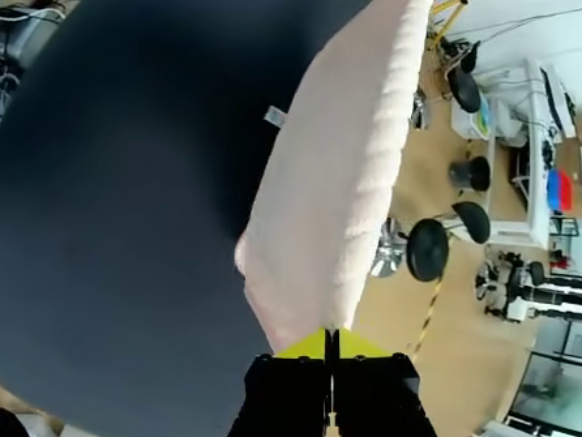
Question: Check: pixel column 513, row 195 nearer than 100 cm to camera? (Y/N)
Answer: N

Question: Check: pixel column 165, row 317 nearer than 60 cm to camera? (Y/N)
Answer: Y

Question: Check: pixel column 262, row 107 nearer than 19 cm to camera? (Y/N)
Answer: N

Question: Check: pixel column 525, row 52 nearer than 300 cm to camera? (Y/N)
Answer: Y

